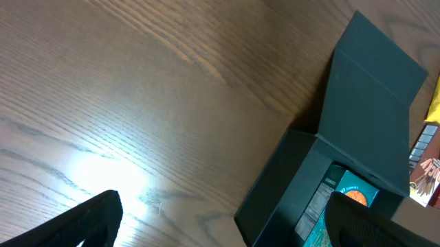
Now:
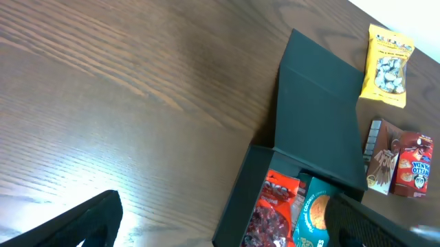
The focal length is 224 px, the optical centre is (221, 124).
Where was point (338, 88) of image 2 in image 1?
[394, 84]
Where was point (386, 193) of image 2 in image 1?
[424, 204]
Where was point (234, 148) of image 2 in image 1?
[271, 130]
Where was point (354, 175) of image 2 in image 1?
[395, 178]
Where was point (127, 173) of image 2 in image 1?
[163, 136]
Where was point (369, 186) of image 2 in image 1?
[409, 193]
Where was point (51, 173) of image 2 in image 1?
[94, 124]
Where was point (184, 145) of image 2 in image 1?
[222, 118]
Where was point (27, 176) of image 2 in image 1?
[73, 124]
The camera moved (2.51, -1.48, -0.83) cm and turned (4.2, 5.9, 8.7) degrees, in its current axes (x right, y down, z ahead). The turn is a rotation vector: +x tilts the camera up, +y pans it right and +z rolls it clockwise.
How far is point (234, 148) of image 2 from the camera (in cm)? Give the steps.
In image 1: (271, 130)
Lens distortion: small
Without the rotation = (271, 130) rotated by (-4.2, -5.9, -8.7) degrees = (249, 140)
Disparity in x = 249 - 234 = 15 px
Pixels from centre = 249 - 221 = 28 px
Depth = (focal length × move right - pixels from centre × move ahead) / disparity = (224 × 2.51 - 28 × (-0.83)) / 15 = (562.24 - (-23.24)) / 15 = 585.48 / 15 = 39.0 cm
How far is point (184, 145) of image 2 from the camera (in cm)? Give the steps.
In image 1: (222, 118)
Lens distortion: small
Without the rotation = (222, 118) rotated by (-4.2, -5.9, -8.7) degrees = (199, 136)
Disparity in x = 199 - 184 = 15 px
Pixels from centre = 199 - 221 = -22 px
Depth = (focal length × move right - pixels from centre × move ahead) / disparity = (224 × 2.51 - (-22) × (-0.83)) / 15 = (562.24 - 18.26) / 15 = 543.98 / 15 = 36.3 cm
